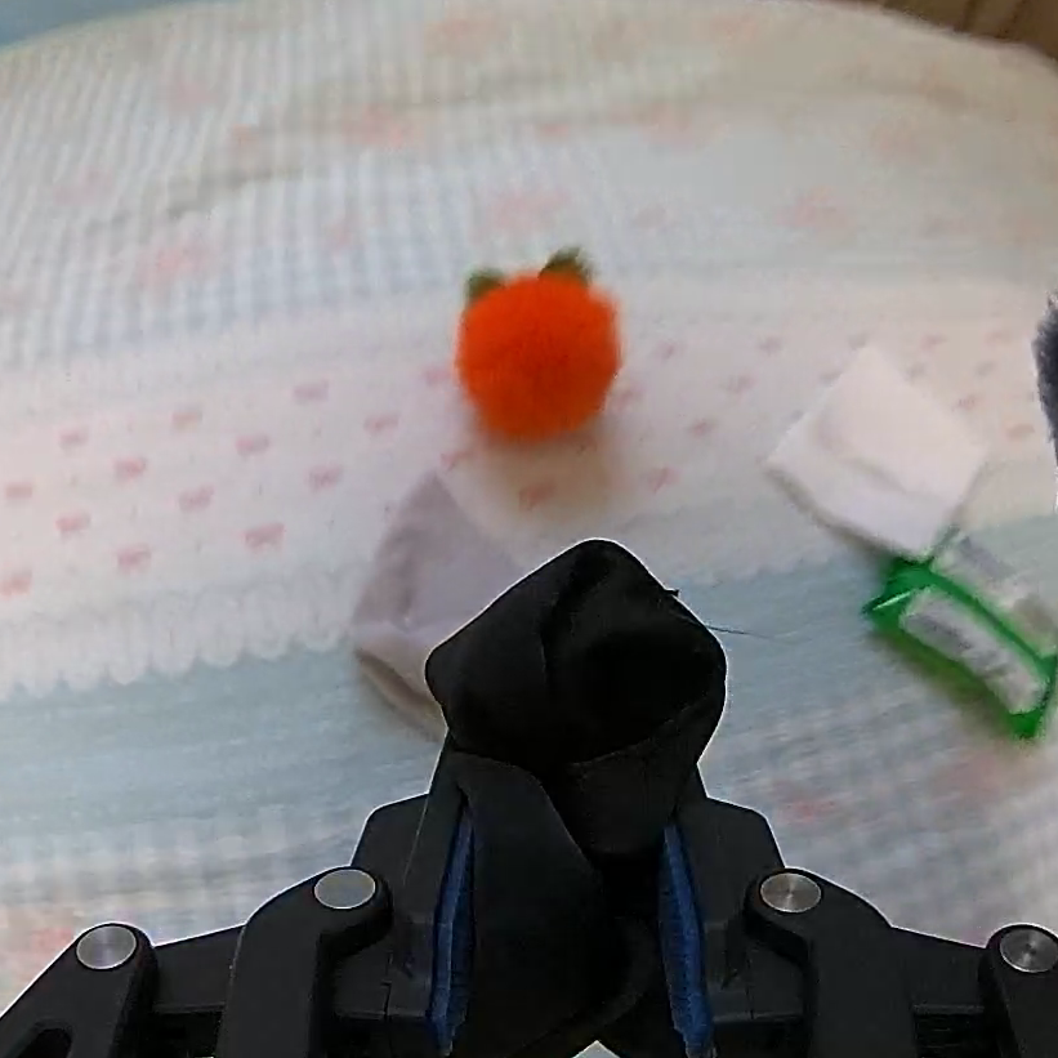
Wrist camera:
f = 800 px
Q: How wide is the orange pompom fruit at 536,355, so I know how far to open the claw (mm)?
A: about 73 mm
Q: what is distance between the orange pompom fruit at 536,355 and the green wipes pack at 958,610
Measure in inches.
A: about 9.2 in
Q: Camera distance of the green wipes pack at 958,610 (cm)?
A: about 35.2 cm
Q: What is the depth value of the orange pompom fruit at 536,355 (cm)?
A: about 33.6 cm
